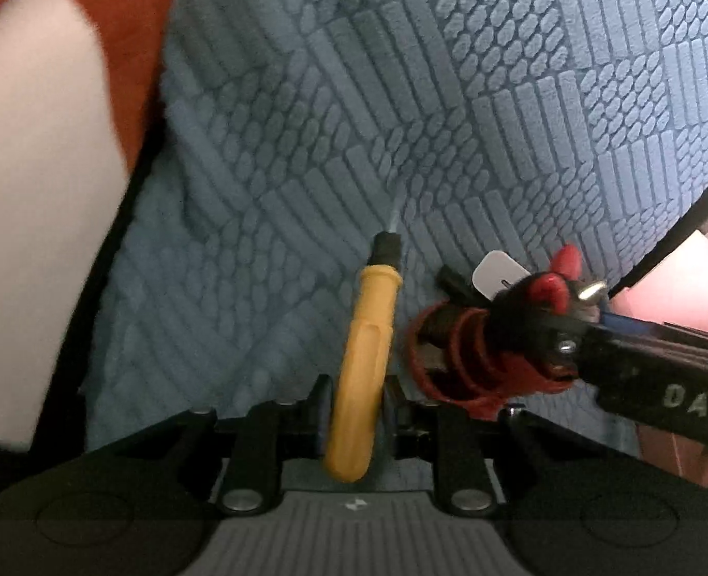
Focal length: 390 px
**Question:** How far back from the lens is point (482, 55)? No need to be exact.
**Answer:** That's 14 centimetres.

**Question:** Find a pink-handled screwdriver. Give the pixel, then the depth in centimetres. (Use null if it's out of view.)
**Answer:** null

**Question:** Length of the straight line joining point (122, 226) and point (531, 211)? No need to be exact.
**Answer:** Around 21 centimetres, point to point.

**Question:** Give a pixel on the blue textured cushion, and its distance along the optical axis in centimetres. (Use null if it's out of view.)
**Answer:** (462, 125), 17 centimetres

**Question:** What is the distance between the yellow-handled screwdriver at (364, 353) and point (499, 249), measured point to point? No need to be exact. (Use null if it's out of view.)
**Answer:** About 13 centimetres apart.

